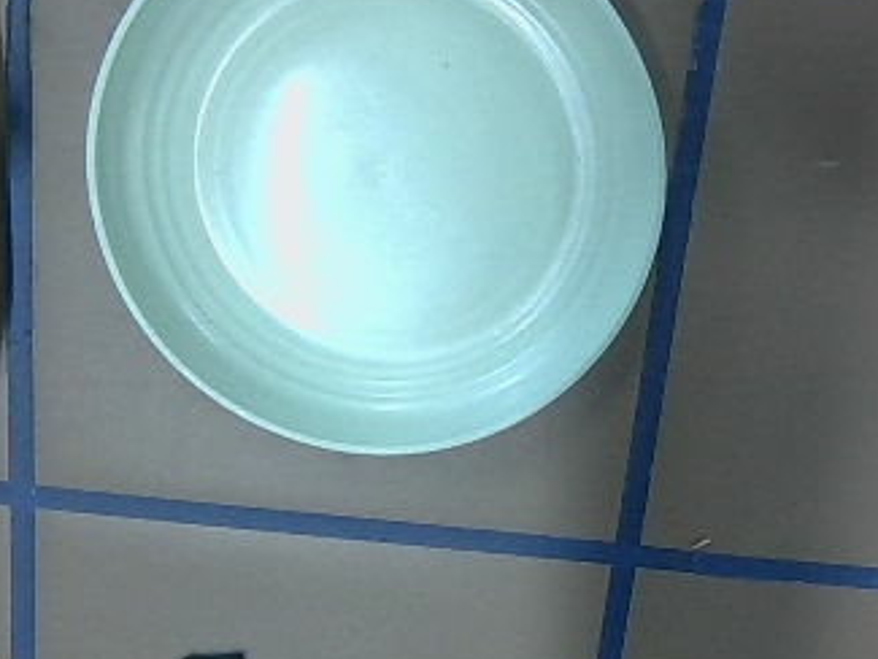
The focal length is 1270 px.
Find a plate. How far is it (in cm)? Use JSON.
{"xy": [382, 144], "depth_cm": 44.6}
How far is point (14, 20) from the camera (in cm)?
43.7
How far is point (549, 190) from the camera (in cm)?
45.0
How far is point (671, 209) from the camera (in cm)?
45.9
